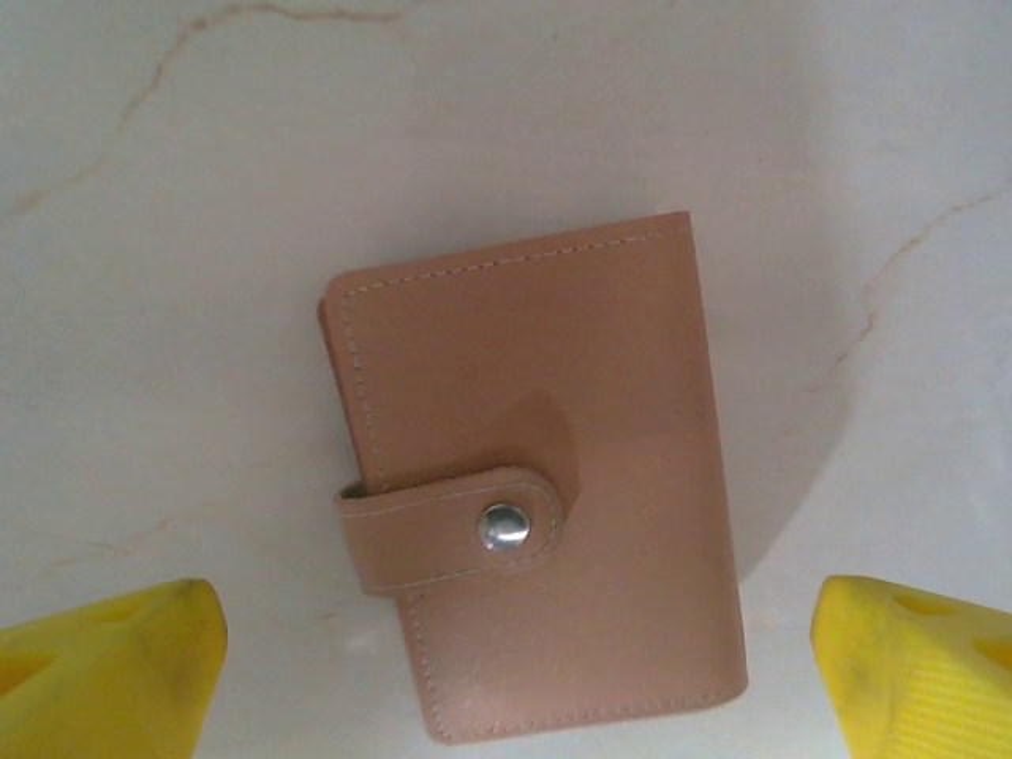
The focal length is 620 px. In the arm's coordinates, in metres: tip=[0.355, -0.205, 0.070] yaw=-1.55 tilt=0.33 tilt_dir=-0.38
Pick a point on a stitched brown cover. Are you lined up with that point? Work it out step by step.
Stitched brown cover: pixel (549, 356)
Spot straight below the gripper: (498, 540)
Offset right in the image ≈ 0.011 m
Offset up in the image ≈ 0.035 m
Image right, in the arm's axes = (cos(yaw), sin(yaw)) = (cos(-1.55), sin(-1.55)) = (0.021, -1.000)
Image up, in the arm's axes = (-sin(yaw), cos(yaw)) = (1.000, 0.021)
Move = offset right * image right + offset up * image up = 0.011 * (0.021, -1.000) + 0.035 * (1.000, 0.021) = (0.035, -0.010) m
Goal = tip + move = (0.355, -0.205) + (0.035, -0.010) = (0.390, -0.215) m
Distance to move = sqrt(0.035^2 + (-0.010)^2) = 0.036 m
Lined up (within 0.02 m)? 0.036 >= 0.02, so no
